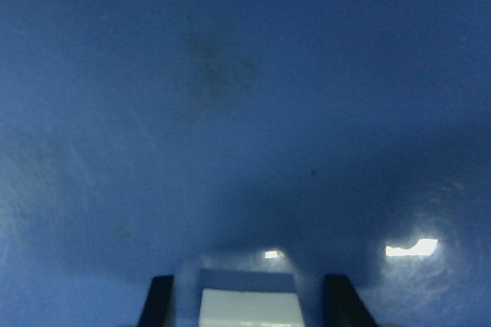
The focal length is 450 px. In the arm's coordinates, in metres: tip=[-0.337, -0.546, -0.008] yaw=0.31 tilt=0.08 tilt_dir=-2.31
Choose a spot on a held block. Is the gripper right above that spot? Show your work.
Held block: pixel (252, 324)
Going straight down, the gripper lands at: (253, 295)
Gap right in the image ≈ -0.001 m
Gap up in the image ≈ 0.003 m
Image right, in the arm's axes = (cos(yaw), sin(yaw)) = (cos(0.31), sin(0.31)) = (0.952, 0.305)
Image up, in the arm's axes = (-sin(yaw), cos(yaw)) = (-0.305, 0.952)
Move = gap right * image right + gap up * image up = -0.001 * (0.952, 0.305) + 0.003 * (-0.305, 0.952) = (-0.002, 0.003) m
Target = tip + move = (-0.337, -0.546) + (-0.002, 0.003) = (-0.339, -0.543) m
Length of the move = sqrt((-0.002)^2 + 0.003^2) = 0.004 m
Lined up (within 0.02 m)? 0.004 < 0.02, so yes
